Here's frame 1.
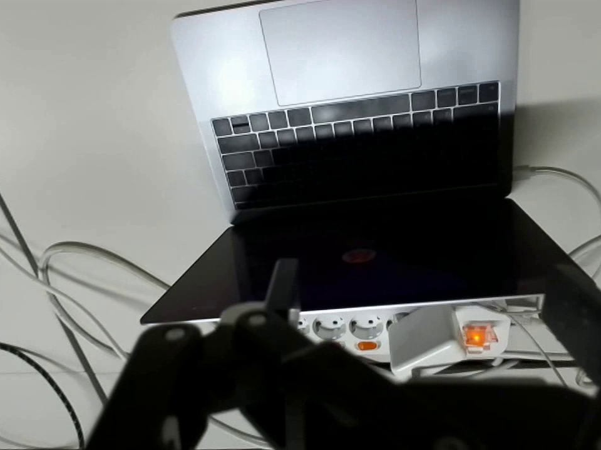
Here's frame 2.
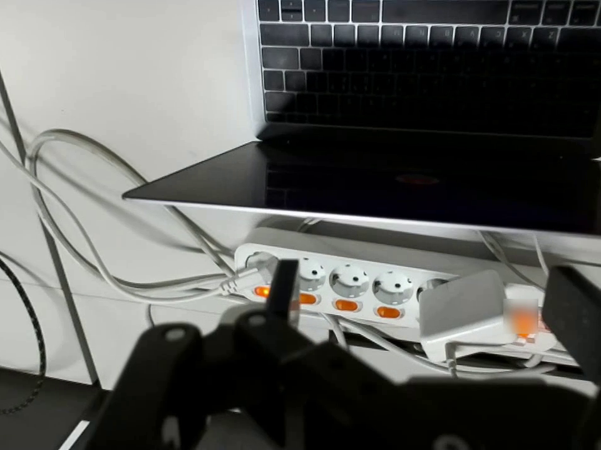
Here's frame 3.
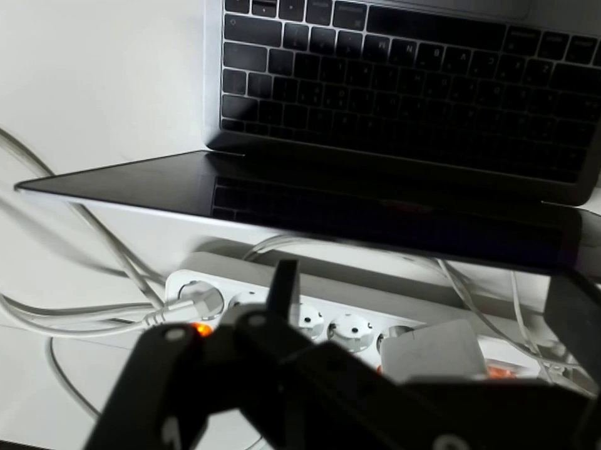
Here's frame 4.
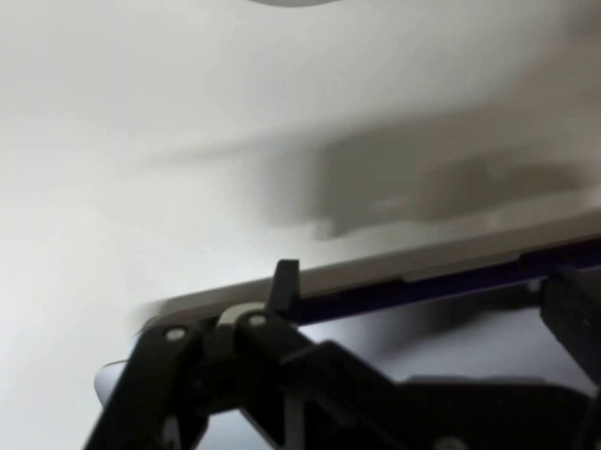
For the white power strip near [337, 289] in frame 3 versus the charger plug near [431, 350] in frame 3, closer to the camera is the charger plug.
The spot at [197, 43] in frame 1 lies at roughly 42.6 cm from the camera.
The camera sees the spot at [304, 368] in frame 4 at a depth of 9.0 cm.
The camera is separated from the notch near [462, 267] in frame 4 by 18.7 cm.
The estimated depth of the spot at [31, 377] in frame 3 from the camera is 52.0 cm.
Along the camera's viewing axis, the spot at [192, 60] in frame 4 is 19.2 cm out.
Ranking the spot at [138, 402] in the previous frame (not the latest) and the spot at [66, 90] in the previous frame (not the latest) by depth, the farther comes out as the spot at [66, 90] in the previous frame (not the latest).
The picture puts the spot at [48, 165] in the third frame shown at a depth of 40.7 cm.
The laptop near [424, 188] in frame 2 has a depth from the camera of 26.6 cm.
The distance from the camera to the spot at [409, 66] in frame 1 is 40.9 cm.
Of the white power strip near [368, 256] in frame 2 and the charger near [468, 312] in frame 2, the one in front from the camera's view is the charger.
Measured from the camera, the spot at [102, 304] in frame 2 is 60.1 cm away.
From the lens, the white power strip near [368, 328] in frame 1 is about 53.5 cm away.
